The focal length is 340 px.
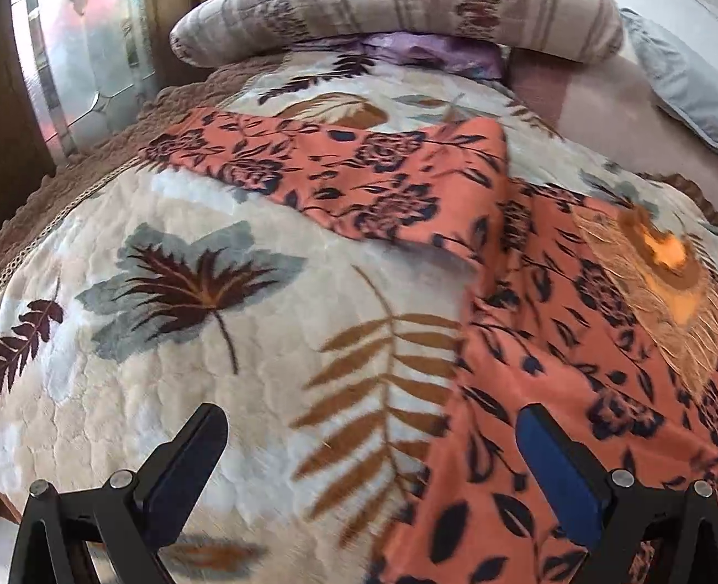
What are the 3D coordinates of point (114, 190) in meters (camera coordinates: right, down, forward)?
(-0.253, -0.108, 0.273)

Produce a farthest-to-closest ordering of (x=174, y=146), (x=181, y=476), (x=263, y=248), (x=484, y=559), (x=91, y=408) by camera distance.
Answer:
(x=174, y=146), (x=263, y=248), (x=91, y=408), (x=484, y=559), (x=181, y=476)

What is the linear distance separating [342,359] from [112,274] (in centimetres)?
18.4

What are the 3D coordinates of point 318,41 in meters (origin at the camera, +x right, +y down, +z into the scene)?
(-0.071, -0.428, 0.460)

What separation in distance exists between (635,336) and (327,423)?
257 millimetres

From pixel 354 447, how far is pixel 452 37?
0.548 metres

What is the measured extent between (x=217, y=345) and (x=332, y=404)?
0.076 meters

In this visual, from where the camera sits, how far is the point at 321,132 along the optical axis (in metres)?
0.340

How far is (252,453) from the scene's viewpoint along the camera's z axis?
0.148 metres

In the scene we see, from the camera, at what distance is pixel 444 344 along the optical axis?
0.200 meters

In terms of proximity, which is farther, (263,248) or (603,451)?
(263,248)

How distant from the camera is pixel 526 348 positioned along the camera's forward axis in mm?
176

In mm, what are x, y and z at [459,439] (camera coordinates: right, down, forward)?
(50, 74, 153)

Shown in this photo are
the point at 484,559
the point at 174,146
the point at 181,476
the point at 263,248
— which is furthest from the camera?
the point at 174,146

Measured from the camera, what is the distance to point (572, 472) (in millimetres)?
65

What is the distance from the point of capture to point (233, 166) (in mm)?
285

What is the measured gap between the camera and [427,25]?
1.227 ft

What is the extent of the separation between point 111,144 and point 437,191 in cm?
42.7

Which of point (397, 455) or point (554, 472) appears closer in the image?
point (554, 472)

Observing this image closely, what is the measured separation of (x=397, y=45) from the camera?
0.408 meters

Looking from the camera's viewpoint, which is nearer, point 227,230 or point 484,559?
point 484,559

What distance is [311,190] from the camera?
0.862 feet

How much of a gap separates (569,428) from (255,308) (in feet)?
0.673
